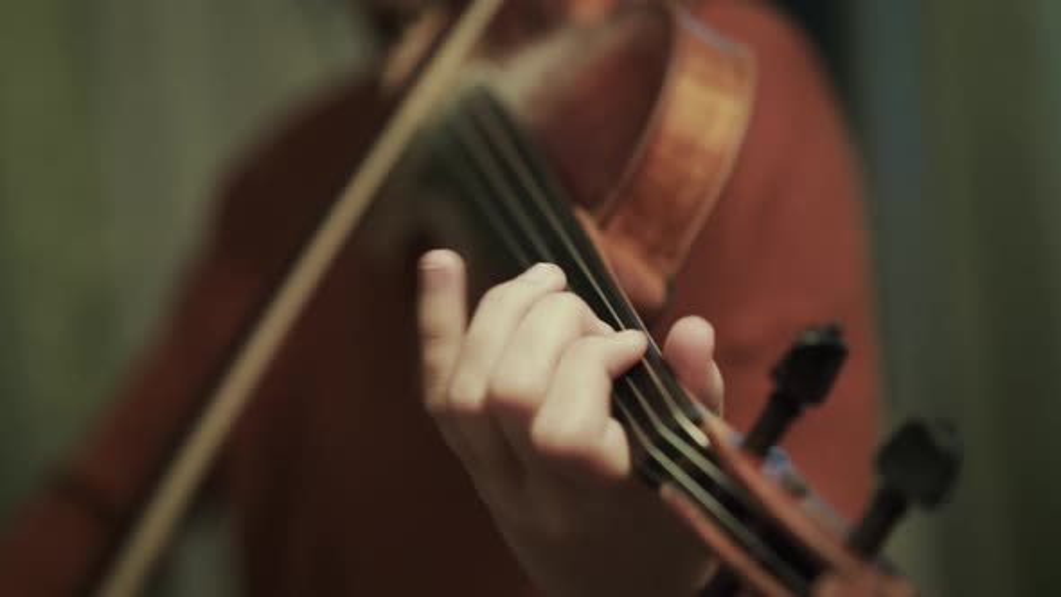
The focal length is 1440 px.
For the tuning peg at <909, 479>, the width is two centimetres.
